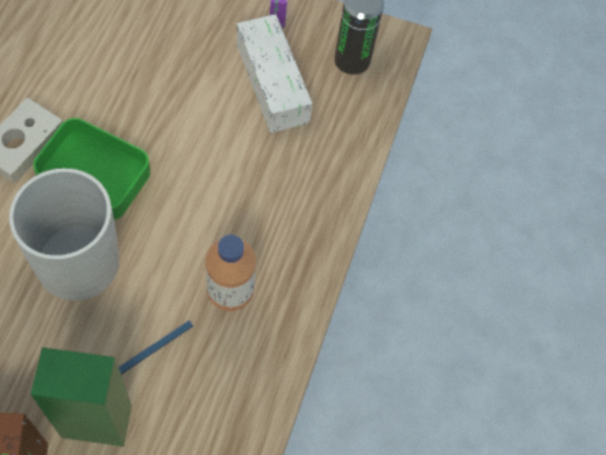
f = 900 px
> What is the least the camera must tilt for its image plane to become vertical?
About 64 degrees.
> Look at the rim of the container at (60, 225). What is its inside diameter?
About 11 centimetres.
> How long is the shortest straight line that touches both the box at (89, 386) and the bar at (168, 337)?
About 2 centimetres.
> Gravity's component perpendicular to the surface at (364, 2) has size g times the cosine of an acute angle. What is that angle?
About 0 degrees.
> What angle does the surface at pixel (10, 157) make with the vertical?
About 90 degrees.
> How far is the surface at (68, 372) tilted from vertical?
About 90 degrees.
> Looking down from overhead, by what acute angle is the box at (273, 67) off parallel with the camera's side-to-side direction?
About 71 degrees.
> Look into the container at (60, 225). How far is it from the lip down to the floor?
About 14 centimetres.
